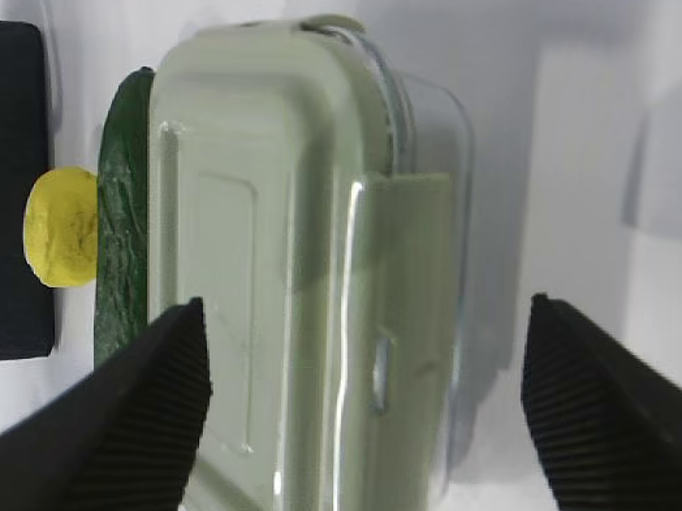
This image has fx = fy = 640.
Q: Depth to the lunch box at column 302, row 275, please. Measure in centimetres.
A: 14.0 centimetres
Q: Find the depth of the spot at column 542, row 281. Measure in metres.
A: 0.165 metres
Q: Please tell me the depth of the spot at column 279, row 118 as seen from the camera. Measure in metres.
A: 0.138 metres
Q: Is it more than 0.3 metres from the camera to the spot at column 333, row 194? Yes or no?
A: No
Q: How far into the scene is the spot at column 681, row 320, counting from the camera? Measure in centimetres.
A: 13.9 centimetres
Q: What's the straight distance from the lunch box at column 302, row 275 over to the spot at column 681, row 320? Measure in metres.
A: 0.083 metres
